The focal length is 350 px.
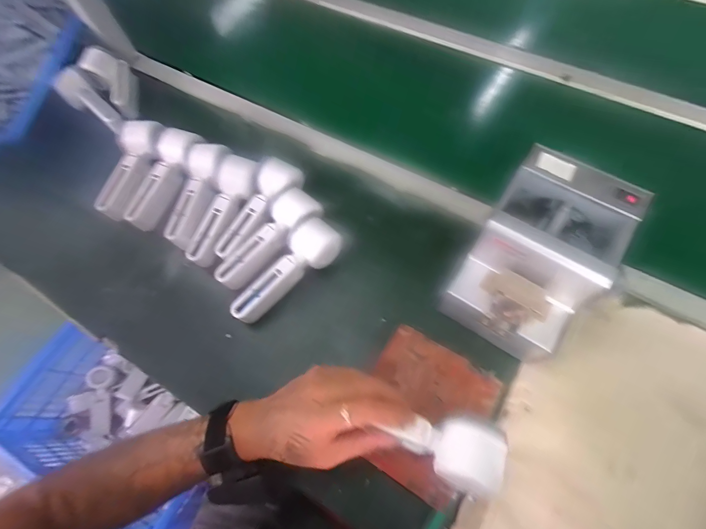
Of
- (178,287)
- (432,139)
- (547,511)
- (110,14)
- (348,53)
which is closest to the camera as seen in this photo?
(547,511)

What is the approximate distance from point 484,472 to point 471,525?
10.9cm

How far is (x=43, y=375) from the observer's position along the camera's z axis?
758 millimetres

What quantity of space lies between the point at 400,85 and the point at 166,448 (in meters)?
1.181

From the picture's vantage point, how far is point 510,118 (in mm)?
1352

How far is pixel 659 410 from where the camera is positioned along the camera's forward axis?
0.392 metres

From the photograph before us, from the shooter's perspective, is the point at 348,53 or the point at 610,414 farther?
the point at 348,53

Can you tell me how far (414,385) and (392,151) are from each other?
3.472 feet

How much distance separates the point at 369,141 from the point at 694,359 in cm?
104.8

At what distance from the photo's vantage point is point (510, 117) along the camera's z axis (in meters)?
1.355

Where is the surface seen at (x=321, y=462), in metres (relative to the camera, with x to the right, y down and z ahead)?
(-0.030, 0.184, 0.328)

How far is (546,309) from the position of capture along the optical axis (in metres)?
0.364

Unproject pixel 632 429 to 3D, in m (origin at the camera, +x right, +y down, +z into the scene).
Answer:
(0.312, 0.184, 0.387)

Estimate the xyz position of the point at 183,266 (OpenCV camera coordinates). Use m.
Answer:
(-0.242, 0.002, 0.510)

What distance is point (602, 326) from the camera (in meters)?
0.426

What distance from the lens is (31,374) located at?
74.0 centimetres

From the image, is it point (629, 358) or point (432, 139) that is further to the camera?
point (432, 139)

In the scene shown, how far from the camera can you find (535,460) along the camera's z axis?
380mm

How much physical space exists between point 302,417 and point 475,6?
3.372 ft

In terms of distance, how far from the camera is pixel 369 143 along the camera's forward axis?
1.239 metres

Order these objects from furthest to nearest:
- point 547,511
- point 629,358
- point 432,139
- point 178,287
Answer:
point 432,139
point 178,287
point 629,358
point 547,511

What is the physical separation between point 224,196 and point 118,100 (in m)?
0.277
